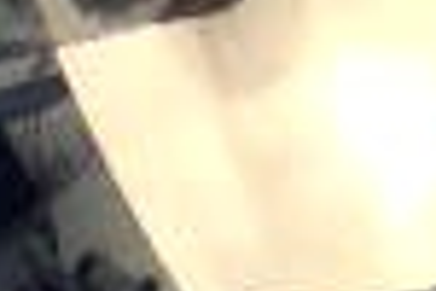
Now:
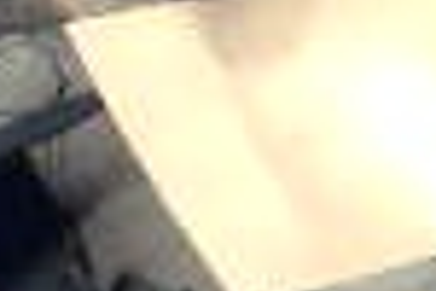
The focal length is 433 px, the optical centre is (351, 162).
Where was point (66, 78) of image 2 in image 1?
[48, 58]
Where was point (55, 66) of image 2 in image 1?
[37, 44]
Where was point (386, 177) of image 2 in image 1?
[357, 212]
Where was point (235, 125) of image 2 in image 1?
[209, 142]
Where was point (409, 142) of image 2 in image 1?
[384, 181]
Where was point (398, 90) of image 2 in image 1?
[377, 129]
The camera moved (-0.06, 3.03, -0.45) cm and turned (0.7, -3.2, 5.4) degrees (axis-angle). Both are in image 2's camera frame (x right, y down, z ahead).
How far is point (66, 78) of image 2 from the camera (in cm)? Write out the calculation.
Same point in image 1: (48, 58)
Lens distortion: too large to triangulate
Depth by eye ~ 151.6 cm
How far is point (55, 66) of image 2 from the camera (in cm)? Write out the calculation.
Same point in image 1: (37, 44)
Lens distortion: too large to triangulate
Depth by eye ~ 149.3 cm
